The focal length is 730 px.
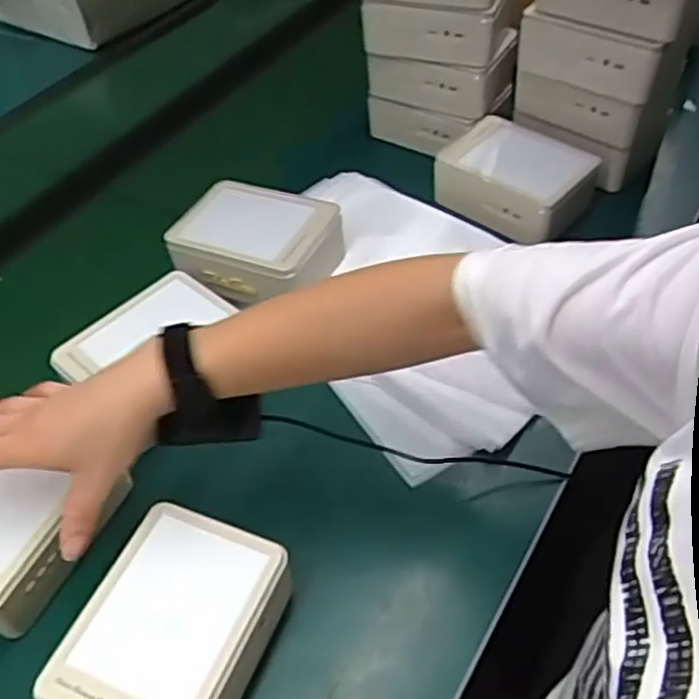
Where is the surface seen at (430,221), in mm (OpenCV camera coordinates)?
(79, -125, 713)

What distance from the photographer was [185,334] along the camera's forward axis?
463 mm

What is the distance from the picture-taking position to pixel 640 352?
13.79 inches

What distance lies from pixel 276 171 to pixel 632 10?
1.471 ft

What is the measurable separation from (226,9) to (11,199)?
17.17 inches

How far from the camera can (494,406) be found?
1.919ft

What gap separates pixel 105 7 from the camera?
104.5 cm

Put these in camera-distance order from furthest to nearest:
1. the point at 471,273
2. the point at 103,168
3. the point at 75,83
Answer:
1. the point at 75,83
2. the point at 103,168
3. the point at 471,273

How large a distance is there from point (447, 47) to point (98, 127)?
58.3 cm

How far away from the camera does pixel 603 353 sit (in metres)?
0.361

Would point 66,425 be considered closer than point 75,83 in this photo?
Yes

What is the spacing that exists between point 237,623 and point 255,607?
0.014 meters

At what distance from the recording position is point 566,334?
0.371 meters

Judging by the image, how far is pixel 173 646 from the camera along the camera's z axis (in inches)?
17.26

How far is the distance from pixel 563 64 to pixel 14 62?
81.6 centimetres

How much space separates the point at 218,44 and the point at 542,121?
0.588m

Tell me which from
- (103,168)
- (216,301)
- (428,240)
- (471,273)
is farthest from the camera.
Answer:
(103,168)

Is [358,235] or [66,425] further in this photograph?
[358,235]

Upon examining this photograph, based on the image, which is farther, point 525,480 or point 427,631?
point 525,480

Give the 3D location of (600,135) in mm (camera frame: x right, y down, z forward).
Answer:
(245, -210, 716)

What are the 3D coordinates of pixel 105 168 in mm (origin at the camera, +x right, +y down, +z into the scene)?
(-292, -217, 876)

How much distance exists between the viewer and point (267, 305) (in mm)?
454

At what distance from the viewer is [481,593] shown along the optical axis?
50.8 cm
